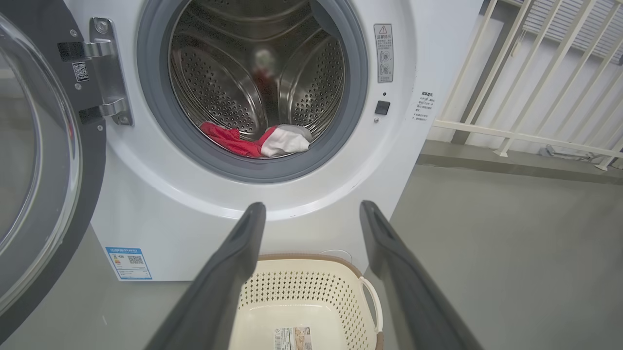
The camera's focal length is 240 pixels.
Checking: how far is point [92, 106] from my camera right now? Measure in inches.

roughly 11.5 in

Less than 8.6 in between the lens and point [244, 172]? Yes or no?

no

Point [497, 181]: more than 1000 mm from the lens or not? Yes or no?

yes

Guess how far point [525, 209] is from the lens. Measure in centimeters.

roughly 121.5 cm

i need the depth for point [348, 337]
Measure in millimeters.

roughly 527 mm

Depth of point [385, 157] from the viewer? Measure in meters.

roughly 0.447 m

